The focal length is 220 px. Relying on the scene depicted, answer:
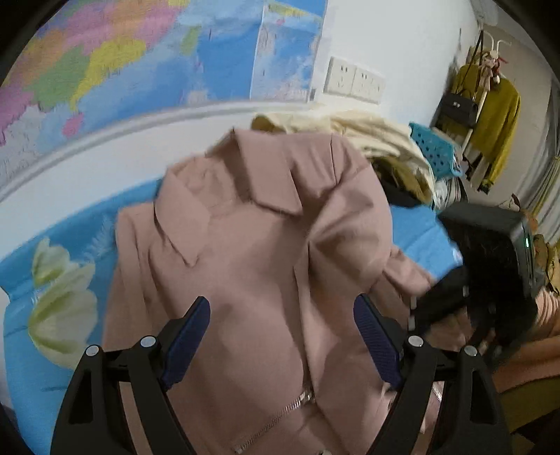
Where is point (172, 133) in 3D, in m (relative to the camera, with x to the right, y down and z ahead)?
(-0.147, -0.149, 0.242)

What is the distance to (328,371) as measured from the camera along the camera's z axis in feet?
0.484

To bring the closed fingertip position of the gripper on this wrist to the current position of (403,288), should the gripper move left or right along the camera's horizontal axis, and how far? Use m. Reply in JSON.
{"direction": "right", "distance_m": 0.109}

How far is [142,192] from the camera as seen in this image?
0.258 meters

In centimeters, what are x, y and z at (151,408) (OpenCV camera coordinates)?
(-3.7, 4.7, 3.9)

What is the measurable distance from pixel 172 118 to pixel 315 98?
0.859 feet

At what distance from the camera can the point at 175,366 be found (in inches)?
2.64

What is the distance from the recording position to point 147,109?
195 millimetres

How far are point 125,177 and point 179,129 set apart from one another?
0.333ft

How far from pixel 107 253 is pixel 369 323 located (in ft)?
1.002

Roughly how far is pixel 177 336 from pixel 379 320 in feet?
0.282

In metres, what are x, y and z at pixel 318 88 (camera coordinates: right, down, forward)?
(0.071, -0.290, 0.326)

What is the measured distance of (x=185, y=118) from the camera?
23.9 centimetres

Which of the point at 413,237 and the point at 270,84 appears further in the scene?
the point at 413,237

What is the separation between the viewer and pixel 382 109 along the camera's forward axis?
480 millimetres

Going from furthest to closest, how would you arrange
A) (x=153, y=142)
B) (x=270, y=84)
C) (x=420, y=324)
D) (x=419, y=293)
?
(x=270, y=84) > (x=153, y=142) > (x=419, y=293) > (x=420, y=324)

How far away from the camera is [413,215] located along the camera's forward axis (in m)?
0.385

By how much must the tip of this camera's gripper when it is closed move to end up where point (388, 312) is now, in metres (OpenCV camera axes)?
(0.092, 0.024, 0.031)

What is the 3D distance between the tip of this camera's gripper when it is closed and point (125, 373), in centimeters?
9.7

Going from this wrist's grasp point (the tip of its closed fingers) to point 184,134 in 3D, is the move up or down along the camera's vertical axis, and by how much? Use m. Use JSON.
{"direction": "up", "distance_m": 0.186}

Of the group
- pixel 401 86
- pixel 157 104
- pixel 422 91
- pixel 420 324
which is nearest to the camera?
pixel 420 324

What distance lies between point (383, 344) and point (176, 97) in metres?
0.317

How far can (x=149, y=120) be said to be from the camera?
0.679 feet

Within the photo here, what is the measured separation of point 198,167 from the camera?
0.262m

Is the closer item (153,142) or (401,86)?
(153,142)

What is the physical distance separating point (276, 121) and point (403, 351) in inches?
12.02
